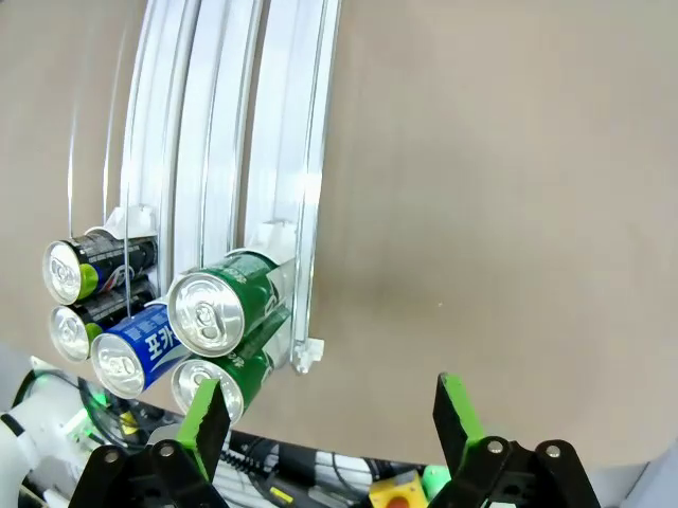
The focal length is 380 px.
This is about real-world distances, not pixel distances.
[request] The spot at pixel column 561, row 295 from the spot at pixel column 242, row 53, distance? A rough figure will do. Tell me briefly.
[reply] That's roughly 14 inches.
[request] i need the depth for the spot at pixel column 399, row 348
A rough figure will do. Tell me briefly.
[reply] Close to 14 inches.
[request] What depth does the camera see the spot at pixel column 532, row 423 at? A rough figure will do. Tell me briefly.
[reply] It's 13 inches away.
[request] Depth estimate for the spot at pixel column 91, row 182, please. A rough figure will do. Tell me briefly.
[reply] Looks like 14 inches.
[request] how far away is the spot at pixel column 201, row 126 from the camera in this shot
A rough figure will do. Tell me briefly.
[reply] Somewhere near 13 inches.
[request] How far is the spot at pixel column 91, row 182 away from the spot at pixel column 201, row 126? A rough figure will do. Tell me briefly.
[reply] Around 6 inches, point to point.
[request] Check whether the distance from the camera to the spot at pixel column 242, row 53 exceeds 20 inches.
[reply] no
